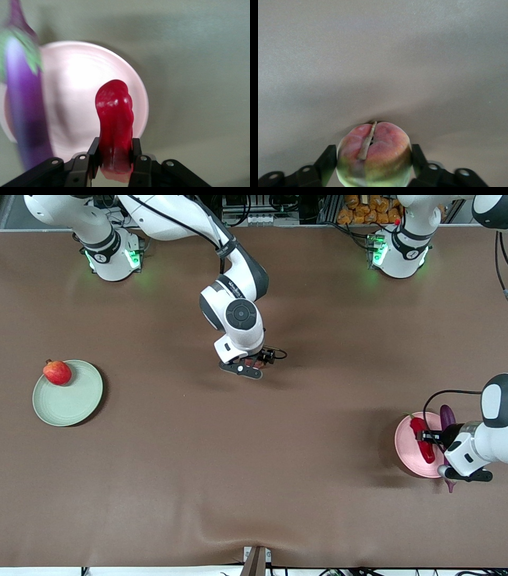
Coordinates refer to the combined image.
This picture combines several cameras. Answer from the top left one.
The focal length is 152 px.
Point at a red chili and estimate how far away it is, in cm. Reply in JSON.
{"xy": [115, 124], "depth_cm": 11.9}
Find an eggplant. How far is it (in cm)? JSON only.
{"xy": [22, 97], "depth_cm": 15.7}
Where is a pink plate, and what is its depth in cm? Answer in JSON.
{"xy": [78, 97], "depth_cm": 22.7}
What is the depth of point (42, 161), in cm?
18.9
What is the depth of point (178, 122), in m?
0.28
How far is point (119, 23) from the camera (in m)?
0.21
